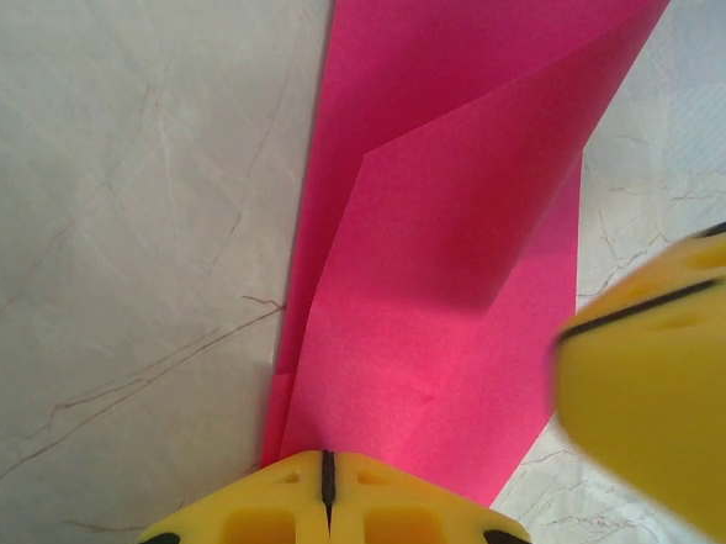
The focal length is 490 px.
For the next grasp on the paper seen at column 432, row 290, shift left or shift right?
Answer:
right
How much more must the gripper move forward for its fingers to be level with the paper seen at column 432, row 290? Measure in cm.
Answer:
3
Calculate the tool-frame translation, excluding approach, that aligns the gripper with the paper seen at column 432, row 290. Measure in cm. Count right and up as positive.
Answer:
[2, 3]
